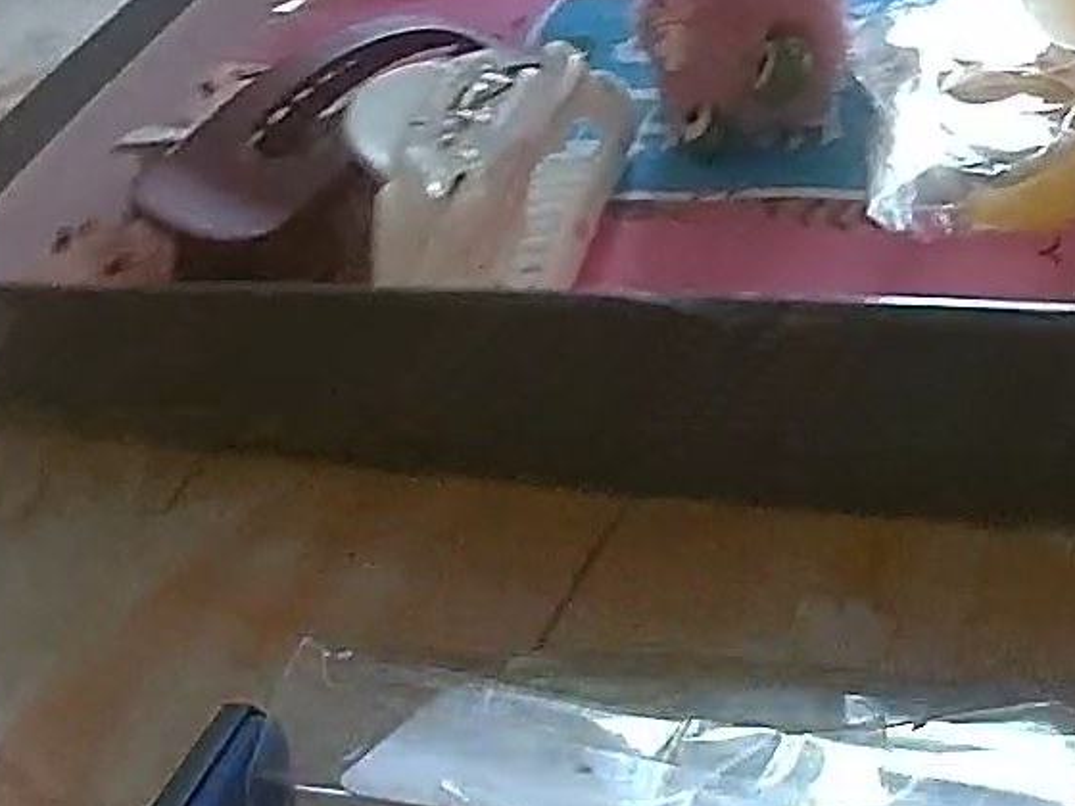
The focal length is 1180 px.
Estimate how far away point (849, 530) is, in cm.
15.1
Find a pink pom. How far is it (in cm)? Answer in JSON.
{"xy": [743, 45], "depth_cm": 19.5}
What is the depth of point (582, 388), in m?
0.148
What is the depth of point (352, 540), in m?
0.167
